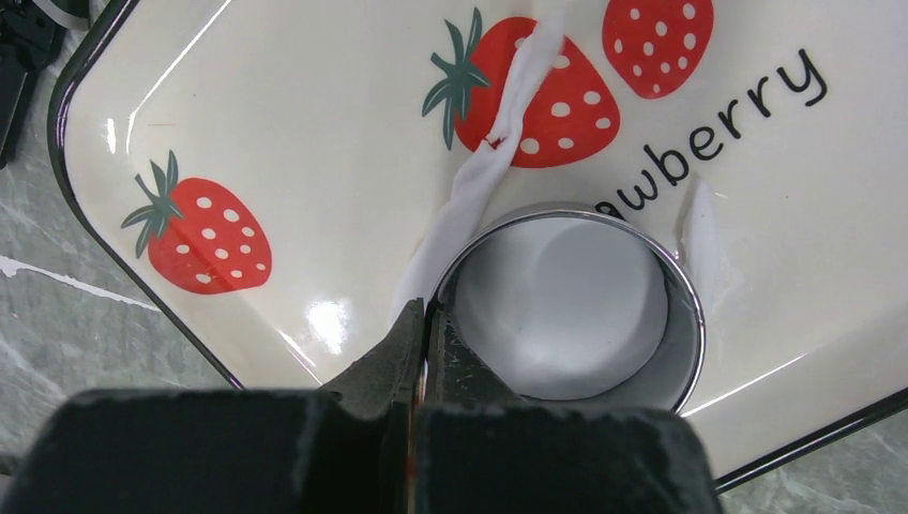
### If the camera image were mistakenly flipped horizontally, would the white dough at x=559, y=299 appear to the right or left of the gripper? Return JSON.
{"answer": "left"}

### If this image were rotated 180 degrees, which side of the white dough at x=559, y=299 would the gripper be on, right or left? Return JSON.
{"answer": "right"}

